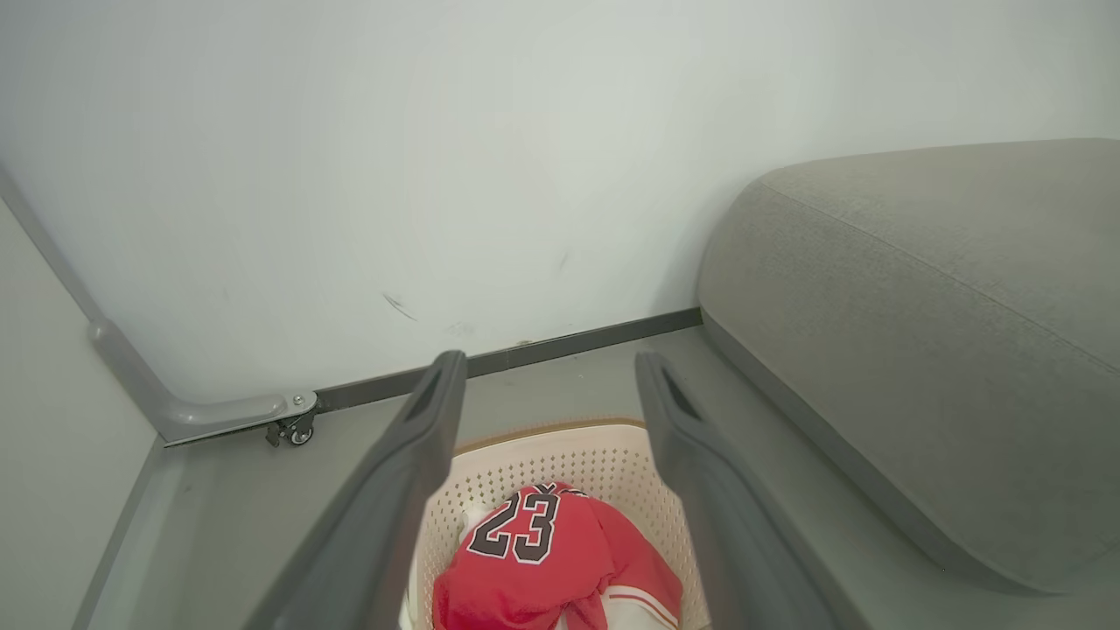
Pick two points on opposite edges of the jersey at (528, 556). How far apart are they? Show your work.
Physical size: about 21.5 cm
Endpoints: (454, 556), (660, 556)
Size in the image = 660 - 454 = 206 px
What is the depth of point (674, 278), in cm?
77.4
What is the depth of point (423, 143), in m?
0.51
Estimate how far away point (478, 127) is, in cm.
52.3
